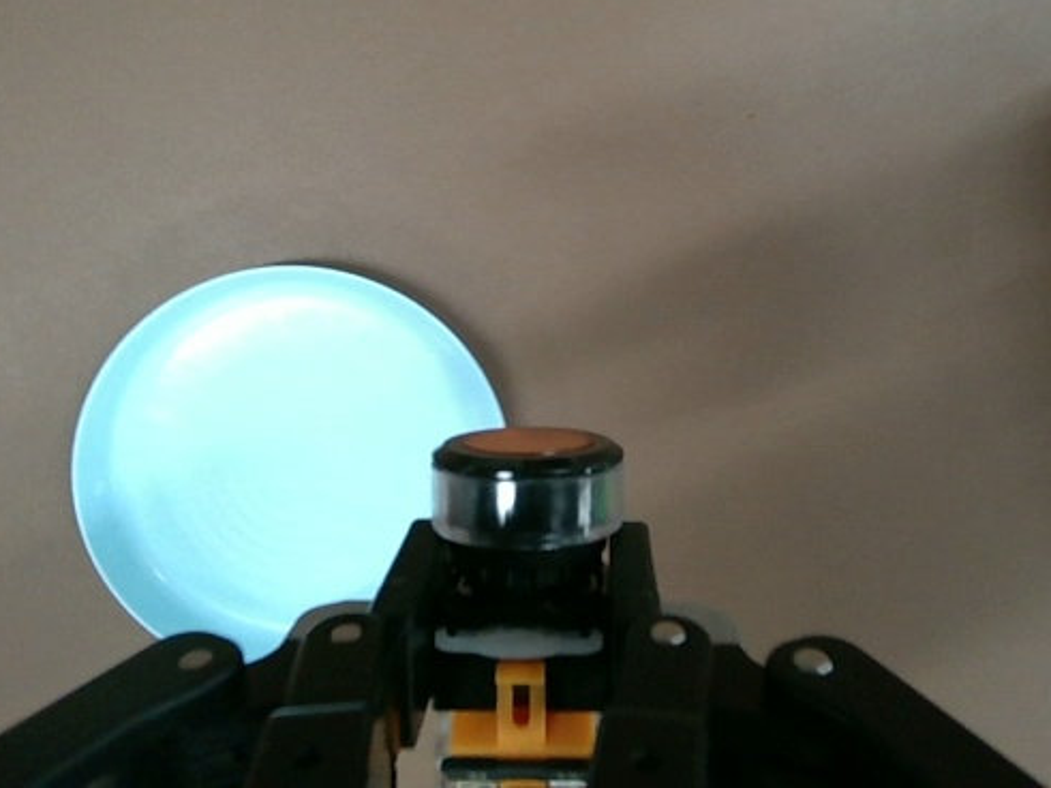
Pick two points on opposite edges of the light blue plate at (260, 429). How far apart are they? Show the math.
Physical size ≈ 17.9 cm
Edges: (135, 615), (383, 288)
Apparent size = √((383 - 135)² + (615 - 288)²) = 410 px
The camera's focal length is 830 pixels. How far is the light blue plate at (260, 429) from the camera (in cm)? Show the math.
Distance = focal length × physical size / apparent size = 830 × 17.9 / 410 = 36.2 cm
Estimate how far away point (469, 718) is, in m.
0.14
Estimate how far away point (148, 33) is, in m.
0.35
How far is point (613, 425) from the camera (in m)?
0.39
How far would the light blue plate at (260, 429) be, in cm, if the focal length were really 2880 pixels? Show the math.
Distance = focal length × physical size / apparent size = 2880 × 17.9 / 410 = 125.7 cm
